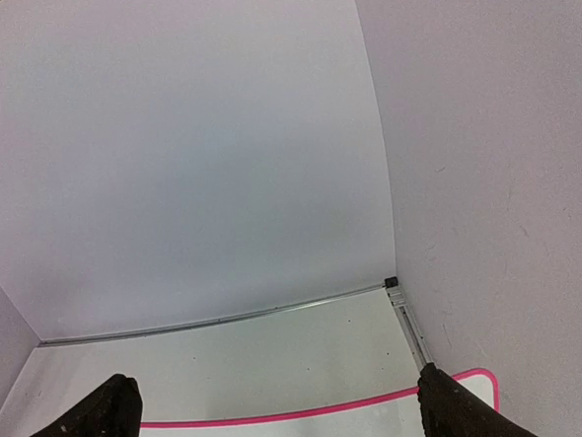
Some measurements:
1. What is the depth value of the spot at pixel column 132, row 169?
62.9 centimeters
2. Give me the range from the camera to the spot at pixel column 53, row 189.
63.6 centimeters
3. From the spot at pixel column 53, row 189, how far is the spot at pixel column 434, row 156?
75.4 centimeters
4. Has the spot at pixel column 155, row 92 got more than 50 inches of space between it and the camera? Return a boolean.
false
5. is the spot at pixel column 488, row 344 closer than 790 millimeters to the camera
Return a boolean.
true
